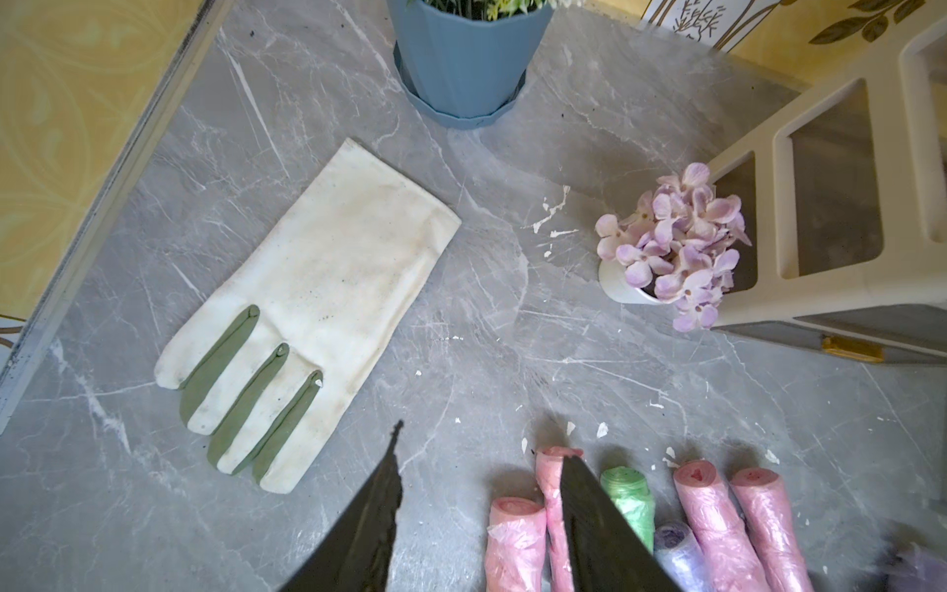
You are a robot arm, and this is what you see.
Making a two-panel strip of the pink roll at (735, 566) and the glove at (271, 358) arranged as they are in the photo, which panel goes on the left, the pink roll at (735, 566) or the glove at (271, 358)?
Answer: the glove
Which has fewer pixel columns between it and the image's left edge: the glove at (271, 358) or the pink roll at (735, 566)?
Answer: the glove
